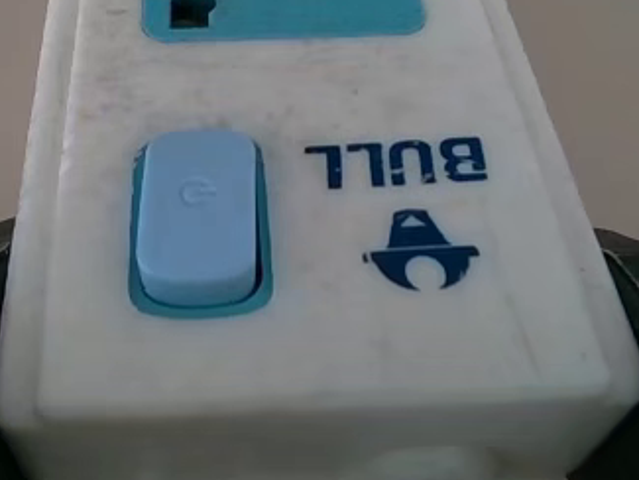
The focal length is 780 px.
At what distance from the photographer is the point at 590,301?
0.072 meters

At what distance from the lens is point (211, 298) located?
0.219 feet

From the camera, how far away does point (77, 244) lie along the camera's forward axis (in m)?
0.069

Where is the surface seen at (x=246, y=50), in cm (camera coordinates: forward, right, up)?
(8.3, -0.8, 2.1)

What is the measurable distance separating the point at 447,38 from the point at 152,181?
0.125 ft

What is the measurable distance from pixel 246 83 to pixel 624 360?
4.4 centimetres

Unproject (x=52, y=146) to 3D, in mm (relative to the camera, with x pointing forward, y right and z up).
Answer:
(75, -27, 9)

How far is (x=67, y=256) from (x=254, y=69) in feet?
0.094

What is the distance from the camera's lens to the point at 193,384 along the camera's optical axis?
6.4 cm

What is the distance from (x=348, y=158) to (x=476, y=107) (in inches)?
0.59

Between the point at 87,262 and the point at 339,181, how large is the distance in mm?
25

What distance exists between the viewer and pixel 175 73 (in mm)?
80

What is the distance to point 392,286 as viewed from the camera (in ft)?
0.232

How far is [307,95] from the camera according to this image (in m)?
0.081

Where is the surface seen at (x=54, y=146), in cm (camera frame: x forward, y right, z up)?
(7.5, -2.6, 0.9)

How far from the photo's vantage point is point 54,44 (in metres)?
0.083

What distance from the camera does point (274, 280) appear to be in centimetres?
7.0
